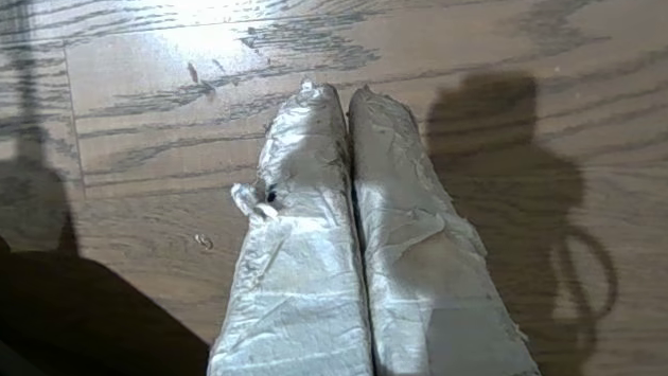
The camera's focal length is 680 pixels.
Question: I'd like the distance from the camera to pixel (297, 2).
Answer: 522 mm.

Question: Could you tell me how far apart pixel (113, 338) and pixel (371, 23) really are?
Answer: 337 mm.

Question: Can you measure pixel (222, 106) to pixel (218, 72)?
Answer: 27 mm.

